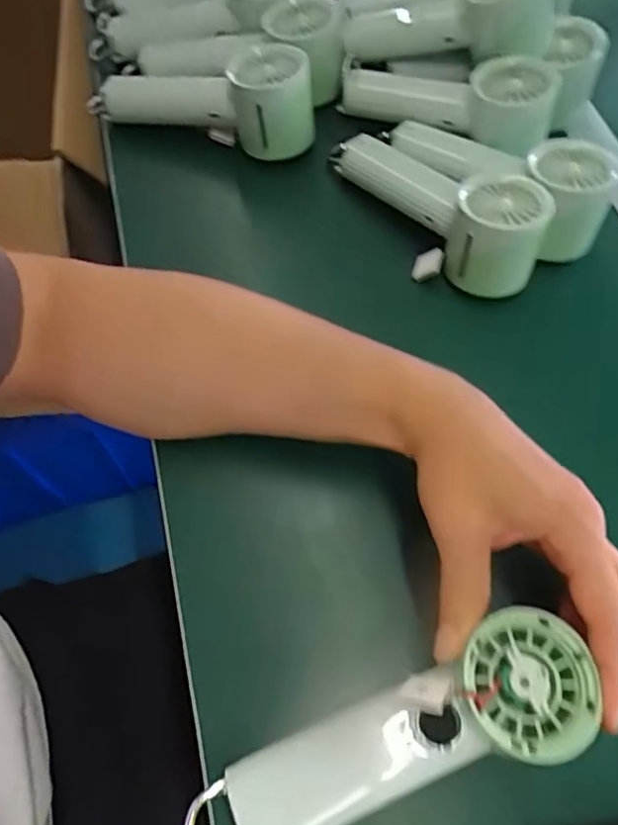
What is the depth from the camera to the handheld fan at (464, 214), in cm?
42.8
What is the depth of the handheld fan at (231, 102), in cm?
46.7
